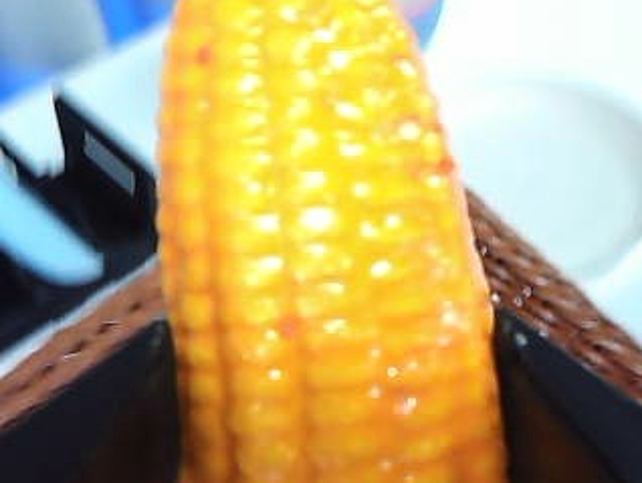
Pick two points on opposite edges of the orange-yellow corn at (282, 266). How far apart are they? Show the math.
Physical size ≈ 4.2 cm
Opposite edges: (162, 274), (479, 255)
Size in pixels = sqrt((479 - 162)^2 + (274 - 255)^2) = 318 px
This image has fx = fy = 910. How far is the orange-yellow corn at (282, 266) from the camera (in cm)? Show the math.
Distance from the camera = focal length * physical size / size in pixels = 910 * 4.2 / 318 = 12.0 cm
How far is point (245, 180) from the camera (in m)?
0.112
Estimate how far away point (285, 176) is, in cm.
11.1
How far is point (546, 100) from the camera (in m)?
0.704
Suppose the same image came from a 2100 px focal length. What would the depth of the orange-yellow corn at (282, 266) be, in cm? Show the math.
Distance from the camera = focal length * physical size / size in pixels = 2100 * 4.2 / 318 = 27.7 cm
